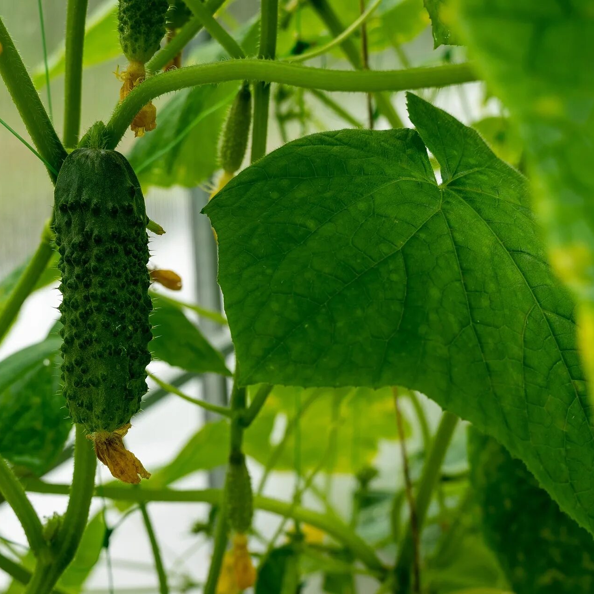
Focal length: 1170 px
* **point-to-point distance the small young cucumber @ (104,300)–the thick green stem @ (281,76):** 9.4 cm.
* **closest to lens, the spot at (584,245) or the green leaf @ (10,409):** The spot at (584,245).
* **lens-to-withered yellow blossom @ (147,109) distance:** 41.7 cm.
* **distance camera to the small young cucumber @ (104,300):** 37.7 cm.
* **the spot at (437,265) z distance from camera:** 39.4 cm.
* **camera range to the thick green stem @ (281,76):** 38.6 cm.
